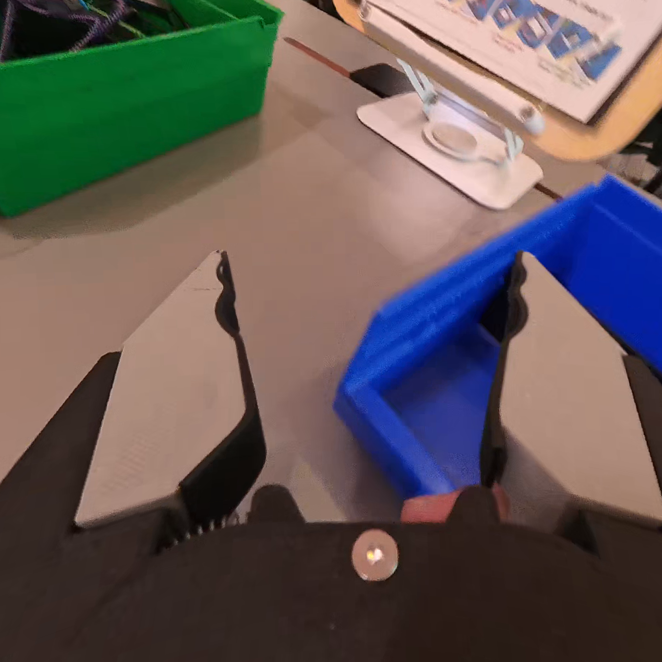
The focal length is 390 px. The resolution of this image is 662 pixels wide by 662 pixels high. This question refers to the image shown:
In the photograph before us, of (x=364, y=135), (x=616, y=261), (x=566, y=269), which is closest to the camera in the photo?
(x=616, y=261)

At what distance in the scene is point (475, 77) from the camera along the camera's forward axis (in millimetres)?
308

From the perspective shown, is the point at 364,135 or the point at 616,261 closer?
the point at 616,261

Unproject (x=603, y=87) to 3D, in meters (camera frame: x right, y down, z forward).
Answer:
(0.222, -0.199, 0.275)

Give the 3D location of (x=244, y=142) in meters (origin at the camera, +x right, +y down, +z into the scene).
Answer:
(-0.086, -0.195, 0.391)

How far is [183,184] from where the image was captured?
340 millimetres

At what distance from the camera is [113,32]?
0.287 m

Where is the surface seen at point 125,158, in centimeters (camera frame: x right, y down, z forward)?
(-16.5, -14.5, 32.7)

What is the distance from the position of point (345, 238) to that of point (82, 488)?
29.9cm

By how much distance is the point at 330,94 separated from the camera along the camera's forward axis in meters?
0.486

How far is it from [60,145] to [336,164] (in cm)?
23.3

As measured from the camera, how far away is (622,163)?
2.337 metres

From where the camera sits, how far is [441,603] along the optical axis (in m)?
0.049

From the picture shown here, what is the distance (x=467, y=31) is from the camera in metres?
0.315

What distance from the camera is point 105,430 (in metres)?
0.077

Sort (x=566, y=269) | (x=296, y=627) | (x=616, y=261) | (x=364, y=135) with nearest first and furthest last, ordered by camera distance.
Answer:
(x=296, y=627)
(x=616, y=261)
(x=566, y=269)
(x=364, y=135)

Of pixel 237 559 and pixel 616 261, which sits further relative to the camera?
pixel 616 261

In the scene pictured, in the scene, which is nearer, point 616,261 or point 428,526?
point 428,526

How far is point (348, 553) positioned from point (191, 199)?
0.333m

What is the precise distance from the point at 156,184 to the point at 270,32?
0.182m

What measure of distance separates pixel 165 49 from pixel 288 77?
0.831 ft

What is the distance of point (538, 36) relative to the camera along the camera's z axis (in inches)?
11.42
